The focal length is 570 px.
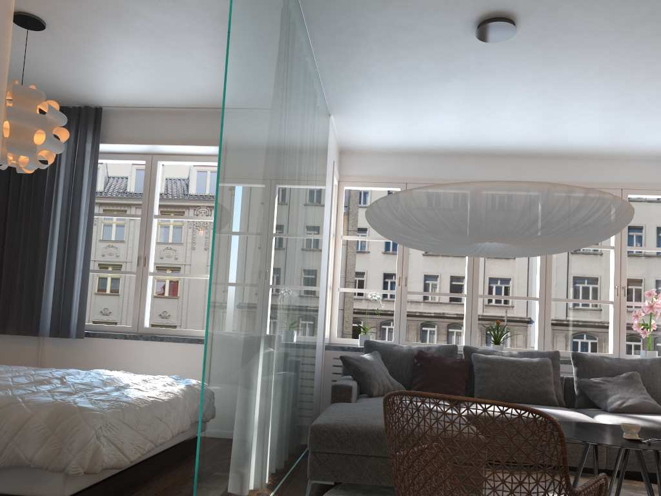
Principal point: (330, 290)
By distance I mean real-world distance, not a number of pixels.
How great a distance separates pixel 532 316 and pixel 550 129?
53754 mm

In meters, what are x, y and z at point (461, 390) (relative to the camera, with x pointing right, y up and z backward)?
(1.07, -0.81, -4.65)

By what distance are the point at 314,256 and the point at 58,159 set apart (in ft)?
8.18

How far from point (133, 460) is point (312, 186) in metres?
2.22

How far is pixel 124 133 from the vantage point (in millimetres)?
5094

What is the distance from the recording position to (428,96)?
14.5ft

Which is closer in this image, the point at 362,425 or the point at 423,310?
the point at 362,425

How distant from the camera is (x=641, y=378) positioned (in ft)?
15.4

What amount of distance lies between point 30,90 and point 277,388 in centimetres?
233

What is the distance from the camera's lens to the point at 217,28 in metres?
3.60

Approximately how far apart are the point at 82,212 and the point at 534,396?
13.5 ft

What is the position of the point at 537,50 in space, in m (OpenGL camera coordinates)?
(1.32, 1.54, -3.65)

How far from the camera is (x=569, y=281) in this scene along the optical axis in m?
52.2

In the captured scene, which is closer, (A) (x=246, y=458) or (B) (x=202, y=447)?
(B) (x=202, y=447)

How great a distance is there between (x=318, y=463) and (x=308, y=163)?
1952 mm

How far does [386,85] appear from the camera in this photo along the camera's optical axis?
14.0ft

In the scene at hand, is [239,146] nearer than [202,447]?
No

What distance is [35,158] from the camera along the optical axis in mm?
3583

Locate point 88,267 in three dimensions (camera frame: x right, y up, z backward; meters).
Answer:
(-2.06, 0.20, -4.86)

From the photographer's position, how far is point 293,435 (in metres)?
3.79

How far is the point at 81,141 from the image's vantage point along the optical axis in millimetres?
4955

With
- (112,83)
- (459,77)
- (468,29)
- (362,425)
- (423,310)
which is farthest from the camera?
(423,310)

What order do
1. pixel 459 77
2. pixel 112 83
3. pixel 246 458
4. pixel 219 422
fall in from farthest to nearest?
pixel 112 83, pixel 459 77, pixel 246 458, pixel 219 422
